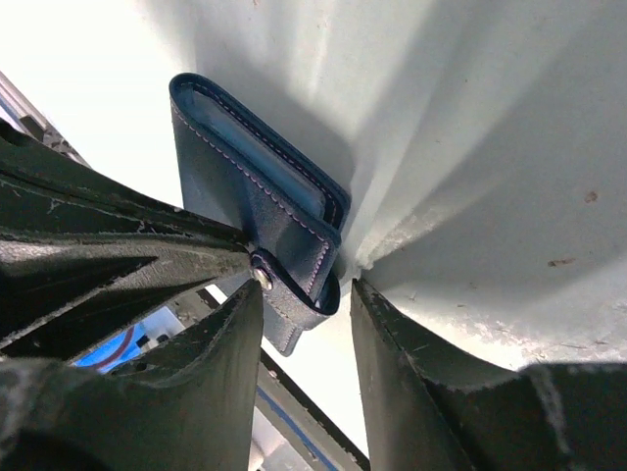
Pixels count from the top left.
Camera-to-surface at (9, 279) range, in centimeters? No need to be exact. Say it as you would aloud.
Twelve centimetres
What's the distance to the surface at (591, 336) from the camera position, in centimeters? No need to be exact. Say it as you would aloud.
Nine centimetres
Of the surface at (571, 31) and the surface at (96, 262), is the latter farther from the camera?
Yes
